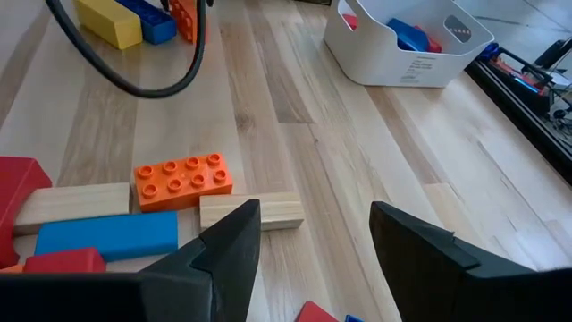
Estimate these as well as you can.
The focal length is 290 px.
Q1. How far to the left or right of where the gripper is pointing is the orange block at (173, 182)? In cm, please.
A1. 9.2 cm left.

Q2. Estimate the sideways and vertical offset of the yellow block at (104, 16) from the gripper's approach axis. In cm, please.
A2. 19.5 cm left / 9.1 cm up.

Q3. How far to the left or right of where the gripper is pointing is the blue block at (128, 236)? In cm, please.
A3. 11.1 cm left.

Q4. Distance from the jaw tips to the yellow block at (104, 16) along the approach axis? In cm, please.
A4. Roughly 22.0 cm.

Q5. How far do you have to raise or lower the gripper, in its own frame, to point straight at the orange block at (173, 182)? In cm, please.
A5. 2.7 cm down.

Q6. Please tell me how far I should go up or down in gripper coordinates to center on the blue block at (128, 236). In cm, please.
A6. 4.9 cm down.

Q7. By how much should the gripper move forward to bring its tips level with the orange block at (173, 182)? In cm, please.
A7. Roughly 8.8 cm.

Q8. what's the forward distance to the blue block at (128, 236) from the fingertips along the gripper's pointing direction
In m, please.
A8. Roughly 0.054 m.

